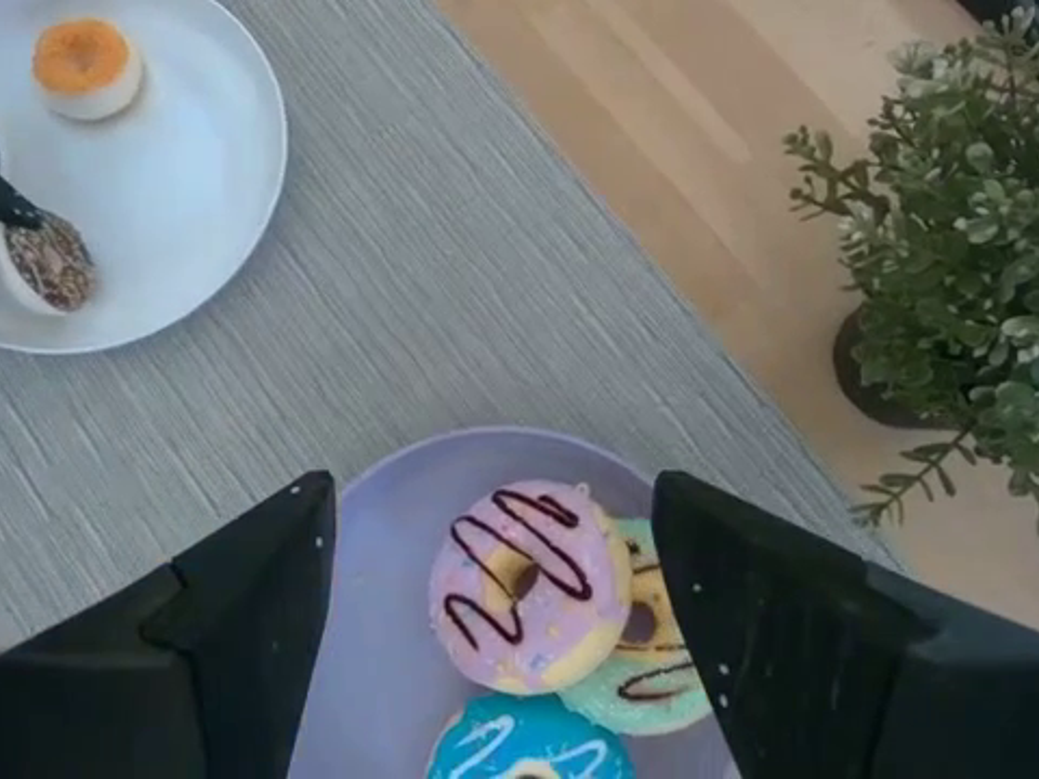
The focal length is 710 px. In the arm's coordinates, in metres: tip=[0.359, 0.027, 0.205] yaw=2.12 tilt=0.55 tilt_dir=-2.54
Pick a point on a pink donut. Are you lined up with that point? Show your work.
Pink donut: at (531, 581)
Where the gripper would land: (484, 525)
Offset right in the image: about 0.017 m
Offset up in the image: about -0.021 m
Image right, in the arm's axes = (cos(yaw), sin(yaw)) = (cos(2.12), sin(2.12)) = (-0.522, 0.853)
Image up, in the arm's axes = (-sin(yaw), cos(yaw)) = (-0.853, -0.522)
Move = offset right * image right + offset up * image up = 0.017 * (-0.522, 0.853) + (-0.021) * (-0.853, -0.522) = (0.009, 0.025) m
New position = tip + move = (0.359, 0.027) + (0.009, 0.025) = (0.368, 0.052) m
Distance to move = sqrt(0.009^2 + 0.025^2) = 0.027 m
Lined up (within 0.02 m)? 0.027 >= 0.02, so no
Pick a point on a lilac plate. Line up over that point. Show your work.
Lilac plate: at (371, 542)
Where the gripper would land: (484, 525)
Offset right in the image: about -0.050 m
Offset up in the image: about -0.008 m
Image right, in the arm's axes = (cos(yaw), sin(yaw)) = (cos(2.12), sin(2.12)) = (-0.522, 0.853)
Image up, in the arm's axes = (-sin(yaw), cos(yaw)) = (-0.853, -0.522)
Move = offset right * image right + offset up * image up = -0.050 * (-0.522, 0.853) + (-0.008) * (-0.853, -0.522) = (0.033, -0.038) m
New position = tip + move = (0.359, 0.027) + (0.033, -0.038) = (0.392, -0.011) m
Distance to move = sqrt(0.033^2 + (-0.038)^2) = 0.050 m
Lined up before moving (within 0.02 m)? 0.050 >= 0.02, so no
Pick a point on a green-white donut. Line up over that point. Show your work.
Green-white donut: at (637, 661)
Where the gripper would land: (484, 525)
Offset right in the image: about 0.056 m
Offset up in the image: about -0.050 m
Image right, in the arm's axes = (cos(yaw), sin(yaw)) = (cos(2.12), sin(2.12)) = (-0.522, 0.853)
Image up, in the arm's axes = (-sin(yaw), cos(yaw)) = (-0.853, -0.522)
Move = offset right * image right + offset up * image up = 0.056 * (-0.522, 0.853) + (-0.050) * (-0.853, -0.522) = (0.013, 0.074) m
New position = tip + move = (0.359, 0.027) + (0.013, 0.074) = (0.372, 0.101) m
Distance to move = sqrt(0.013^2 + 0.074^2) = 0.075 m
Lined up before moving (within 0.02 m)? 0.075 >= 0.02, so no
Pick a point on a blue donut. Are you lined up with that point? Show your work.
Blue donut: at (518, 747)
Where the gripper would land: (484, 525)
Offset right in the image: about 0.013 m
Offset up in the image: about -0.086 m
Image right, in the arm's axes = (cos(yaw), sin(yaw)) = (cos(2.12), sin(2.12)) = (-0.522, 0.853)
Image up, in the arm's axes = (-sin(yaw), cos(yaw)) = (-0.853, -0.522)
Move = offset right * image right + offset up * image up = 0.013 * (-0.522, 0.853) + (-0.086) * (-0.853, -0.522) = (0.067, 0.056) m
New position = tip + move = (0.359, 0.027) + (0.067, 0.056) = (0.426, 0.083) m
Distance to move = sqrt(0.067^2 + 0.056^2) = 0.087 m
Lined up (within 0.02 m)? 0.087 >= 0.02, so no
